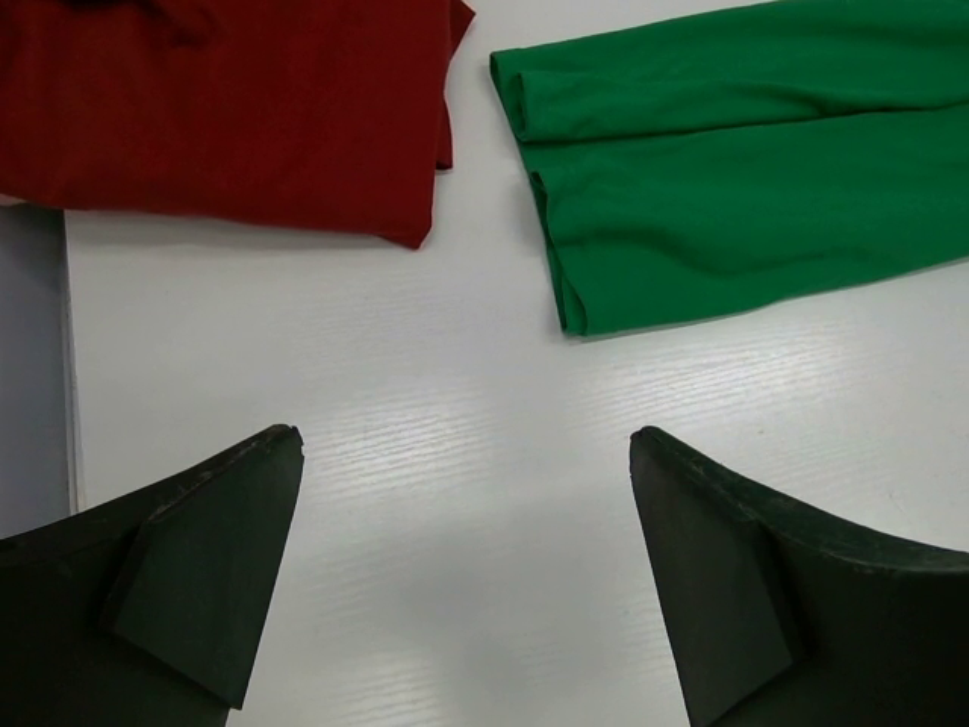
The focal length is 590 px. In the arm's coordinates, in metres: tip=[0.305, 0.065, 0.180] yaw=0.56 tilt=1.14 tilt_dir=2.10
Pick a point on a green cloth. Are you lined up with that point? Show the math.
Green cloth: pixel (738, 159)
Where the gripper would land if lowered vertically: (459, 483)
Offset right in the image: about 0.168 m
Offset up in the image: about 0.192 m
Image right, in the arm's axes = (cos(yaw), sin(yaw)) = (cos(0.56), sin(0.56)) = (0.847, 0.531)
Image up, in the arm's axes = (-sin(yaw), cos(yaw)) = (-0.531, 0.847)
Move = offset right * image right + offset up * image up = 0.168 * (0.847, 0.531) + 0.192 * (-0.531, 0.847) = (0.040, 0.252) m
New position = tip + move = (0.305, 0.065) + (0.040, 0.252) = (0.345, 0.317) m
Length of the move = sqrt(0.040^2 + 0.252^2) = 0.255 m
Lined up (within 0.02 m)? 0.255 >= 0.02, so no
